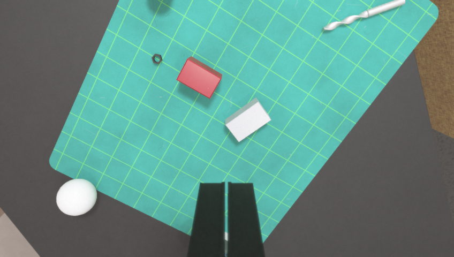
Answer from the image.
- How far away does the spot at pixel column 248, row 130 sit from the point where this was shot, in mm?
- 311mm
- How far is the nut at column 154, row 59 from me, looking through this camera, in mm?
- 307mm
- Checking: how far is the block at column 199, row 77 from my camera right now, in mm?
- 284mm
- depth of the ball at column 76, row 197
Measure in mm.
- 321mm
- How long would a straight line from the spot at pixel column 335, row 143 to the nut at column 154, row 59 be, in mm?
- 231mm
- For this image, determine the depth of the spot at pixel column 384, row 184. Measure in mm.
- 358mm
